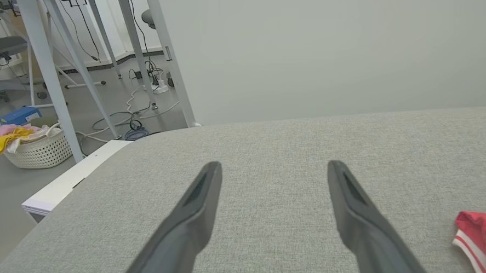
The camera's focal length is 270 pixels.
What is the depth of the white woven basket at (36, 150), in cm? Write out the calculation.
Physical size ≈ 12.6 cm
Edges: (34, 141), (42, 168)
Size in the image = √((42 - 34)² + (168 - 141)²) = 28 px
Distance from the camera = focal length × physical size / size in the image = 270 × 12.6 / 28 = 121.5 cm
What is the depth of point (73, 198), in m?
0.366
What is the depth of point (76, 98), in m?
2.102
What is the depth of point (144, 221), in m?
0.288
